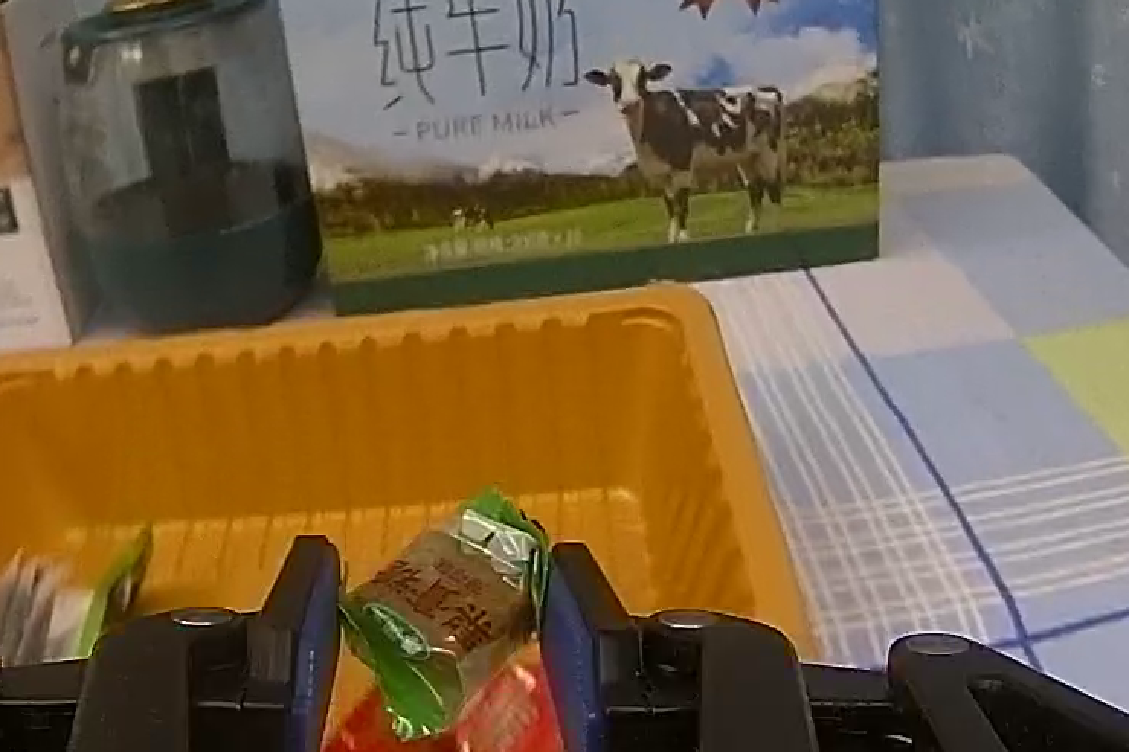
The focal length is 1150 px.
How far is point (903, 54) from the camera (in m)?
0.685
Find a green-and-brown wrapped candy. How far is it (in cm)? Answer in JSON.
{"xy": [449, 600], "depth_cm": 13.7}
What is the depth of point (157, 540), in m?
0.409
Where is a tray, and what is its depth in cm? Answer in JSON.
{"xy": [322, 417], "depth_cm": 40.0}
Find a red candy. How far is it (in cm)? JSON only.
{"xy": [502, 745], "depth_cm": 27.6}
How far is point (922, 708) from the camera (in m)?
0.078
